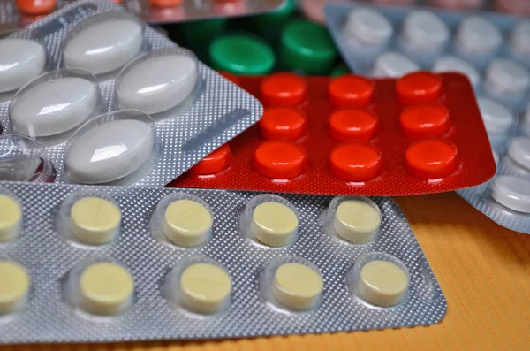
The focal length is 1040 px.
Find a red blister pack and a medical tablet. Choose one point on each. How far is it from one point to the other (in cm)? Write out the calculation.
Red blister pack: at (355, 138), depth ≈ 18.8 cm
Medical tablet: at (103, 46), depth ≈ 18.7 cm
Offset in the image plane ≈ 4.8 cm
Depth offset = 18.8 - 18.7 = 0.1 cm
Straight-line distance = √(offset in the image plane² + depth offset²) = √(4.8² + 0.1²) = 4.8 cm
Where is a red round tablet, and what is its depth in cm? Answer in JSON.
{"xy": [356, 161], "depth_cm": 18.0}
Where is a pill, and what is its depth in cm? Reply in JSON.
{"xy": [54, 106], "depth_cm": 17.5}
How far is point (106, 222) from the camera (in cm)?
16.4
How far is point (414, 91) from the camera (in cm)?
19.6
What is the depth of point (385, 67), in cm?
21.2
